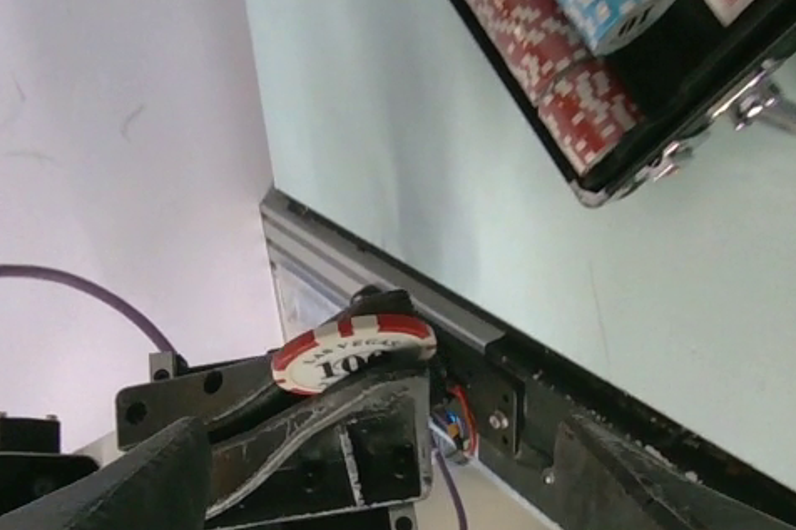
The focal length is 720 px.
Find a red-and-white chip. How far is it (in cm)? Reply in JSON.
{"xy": [350, 341], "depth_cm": 17.3}
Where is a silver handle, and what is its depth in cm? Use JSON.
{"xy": [755, 104], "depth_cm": 26.9}
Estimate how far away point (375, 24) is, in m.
0.499
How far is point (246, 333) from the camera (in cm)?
86.2
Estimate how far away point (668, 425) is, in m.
0.416
